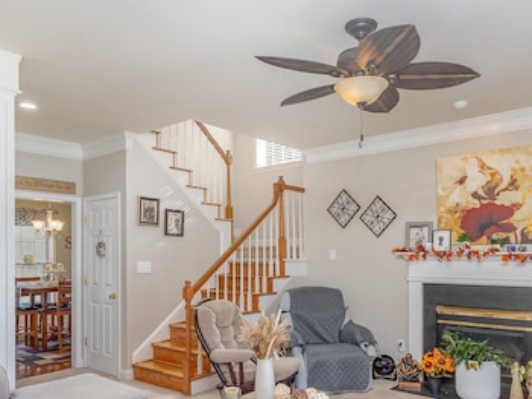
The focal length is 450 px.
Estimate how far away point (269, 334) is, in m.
2.660
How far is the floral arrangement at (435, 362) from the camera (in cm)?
418.4
